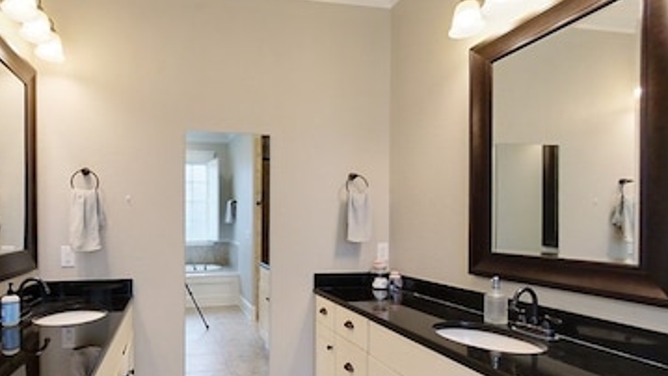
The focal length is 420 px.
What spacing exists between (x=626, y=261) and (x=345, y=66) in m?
1.85

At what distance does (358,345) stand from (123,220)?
1.46m

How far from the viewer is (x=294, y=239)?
2.65 meters

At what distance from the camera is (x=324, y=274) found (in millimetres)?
2710

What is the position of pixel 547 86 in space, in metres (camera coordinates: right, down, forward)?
(0.79, -0.38, 1.94)

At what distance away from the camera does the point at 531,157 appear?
1993mm

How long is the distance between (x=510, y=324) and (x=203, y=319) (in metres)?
1.68

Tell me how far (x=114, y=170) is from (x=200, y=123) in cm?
57

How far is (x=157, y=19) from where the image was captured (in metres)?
2.40

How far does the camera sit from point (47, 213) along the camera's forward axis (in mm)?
2057

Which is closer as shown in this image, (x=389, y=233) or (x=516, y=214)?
(x=516, y=214)

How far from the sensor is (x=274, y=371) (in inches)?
99.9

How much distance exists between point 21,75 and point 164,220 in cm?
104

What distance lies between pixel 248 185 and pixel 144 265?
2.68ft

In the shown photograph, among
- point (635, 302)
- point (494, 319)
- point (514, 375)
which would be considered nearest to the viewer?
point (514, 375)

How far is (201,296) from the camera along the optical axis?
255cm

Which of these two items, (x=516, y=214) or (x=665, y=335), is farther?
(x=516, y=214)

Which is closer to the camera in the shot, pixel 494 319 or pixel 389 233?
pixel 494 319

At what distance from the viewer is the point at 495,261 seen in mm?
2060

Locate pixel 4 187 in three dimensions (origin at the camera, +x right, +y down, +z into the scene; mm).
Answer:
(-1459, -14, 1604)

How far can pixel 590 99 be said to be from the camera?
5.76 feet

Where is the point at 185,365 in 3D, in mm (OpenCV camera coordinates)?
(-911, 1078, 2335)

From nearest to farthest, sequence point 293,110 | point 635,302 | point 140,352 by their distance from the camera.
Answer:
1. point 635,302
2. point 140,352
3. point 293,110
